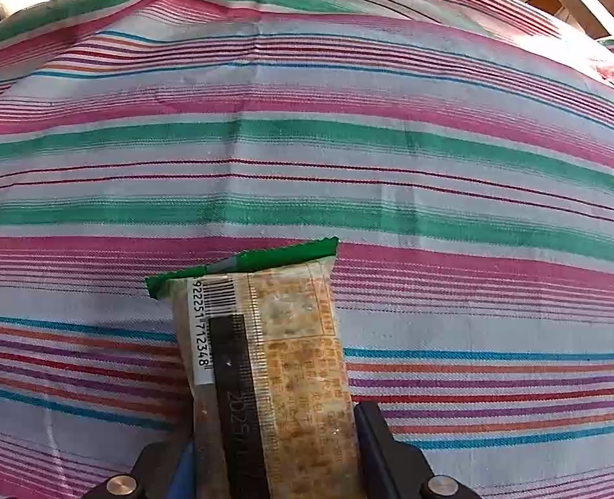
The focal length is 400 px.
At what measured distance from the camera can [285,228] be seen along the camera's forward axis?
148mm

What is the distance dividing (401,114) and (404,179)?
0.041m

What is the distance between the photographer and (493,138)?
17.8 centimetres

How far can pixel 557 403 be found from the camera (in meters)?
0.117

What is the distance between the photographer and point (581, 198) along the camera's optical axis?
0.540ft

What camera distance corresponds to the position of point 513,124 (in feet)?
0.608

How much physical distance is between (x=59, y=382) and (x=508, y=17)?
1.280 feet

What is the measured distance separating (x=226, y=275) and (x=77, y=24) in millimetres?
222

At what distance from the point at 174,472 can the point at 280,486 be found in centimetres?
2.8

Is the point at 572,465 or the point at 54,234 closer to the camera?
the point at 572,465

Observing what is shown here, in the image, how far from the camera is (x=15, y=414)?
0.355 feet

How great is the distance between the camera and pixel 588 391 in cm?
11.9

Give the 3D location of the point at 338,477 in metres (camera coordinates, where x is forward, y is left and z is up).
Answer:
(0.089, -0.009, -0.058)

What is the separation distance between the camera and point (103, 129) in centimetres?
17.6

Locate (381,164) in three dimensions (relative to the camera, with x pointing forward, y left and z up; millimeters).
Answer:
(165, -32, 37)

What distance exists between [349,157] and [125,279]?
0.340 ft

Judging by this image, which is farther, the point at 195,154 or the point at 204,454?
the point at 195,154

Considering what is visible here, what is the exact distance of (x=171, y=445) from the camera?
0.277 ft

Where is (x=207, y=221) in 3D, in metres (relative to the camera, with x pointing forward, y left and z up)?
(0.149, 0.038, 0.011)

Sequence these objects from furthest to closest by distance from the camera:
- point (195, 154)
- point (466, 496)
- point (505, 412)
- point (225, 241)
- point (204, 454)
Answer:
1. point (195, 154)
2. point (225, 241)
3. point (505, 412)
4. point (204, 454)
5. point (466, 496)

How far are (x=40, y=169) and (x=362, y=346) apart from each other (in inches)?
6.79

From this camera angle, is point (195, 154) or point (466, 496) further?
point (195, 154)

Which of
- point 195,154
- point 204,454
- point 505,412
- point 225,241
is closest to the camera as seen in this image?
point 204,454
